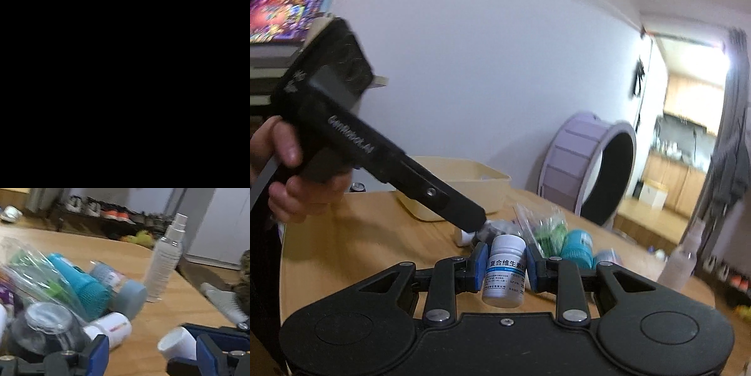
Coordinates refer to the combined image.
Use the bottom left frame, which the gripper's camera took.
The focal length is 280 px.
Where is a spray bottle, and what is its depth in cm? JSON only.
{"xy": [166, 263], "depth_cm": 39.6}
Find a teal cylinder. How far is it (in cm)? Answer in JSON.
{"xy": [85, 290], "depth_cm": 29.8}
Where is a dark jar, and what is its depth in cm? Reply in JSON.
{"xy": [48, 331], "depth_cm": 20.0}
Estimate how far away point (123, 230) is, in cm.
217.5
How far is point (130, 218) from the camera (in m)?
2.112
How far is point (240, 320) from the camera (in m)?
0.696
